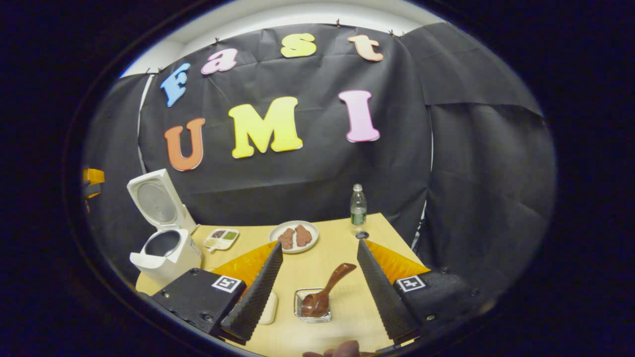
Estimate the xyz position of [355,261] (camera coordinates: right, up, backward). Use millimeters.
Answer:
(116, -283, -437)

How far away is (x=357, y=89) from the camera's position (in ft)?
2.274

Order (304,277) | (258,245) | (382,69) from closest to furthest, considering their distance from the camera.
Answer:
(304,277) → (258,245) → (382,69)

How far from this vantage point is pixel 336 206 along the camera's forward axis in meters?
0.817

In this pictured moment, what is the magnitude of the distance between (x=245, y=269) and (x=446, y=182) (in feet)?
3.165

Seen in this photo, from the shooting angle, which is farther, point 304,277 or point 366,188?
point 366,188

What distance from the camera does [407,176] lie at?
823 mm

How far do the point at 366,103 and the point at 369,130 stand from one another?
0.547 feet

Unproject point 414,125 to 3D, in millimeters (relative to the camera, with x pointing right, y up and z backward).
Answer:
(554, 367, -744)

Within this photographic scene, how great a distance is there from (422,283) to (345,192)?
2.472ft

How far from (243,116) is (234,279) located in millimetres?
812

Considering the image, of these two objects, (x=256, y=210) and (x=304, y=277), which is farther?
(x=256, y=210)

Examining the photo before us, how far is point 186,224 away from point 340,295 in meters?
0.779

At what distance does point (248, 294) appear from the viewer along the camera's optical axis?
60 millimetres

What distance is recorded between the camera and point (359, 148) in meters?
0.760

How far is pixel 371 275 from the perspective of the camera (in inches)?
3.75

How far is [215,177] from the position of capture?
705mm

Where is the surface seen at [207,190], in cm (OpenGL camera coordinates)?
(-59.6, -5.3, -70.7)

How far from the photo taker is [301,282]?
373mm

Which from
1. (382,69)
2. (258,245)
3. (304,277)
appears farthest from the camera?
(382,69)

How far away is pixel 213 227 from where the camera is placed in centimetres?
67.8

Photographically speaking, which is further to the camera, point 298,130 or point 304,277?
point 298,130

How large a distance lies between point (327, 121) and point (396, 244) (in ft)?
2.206
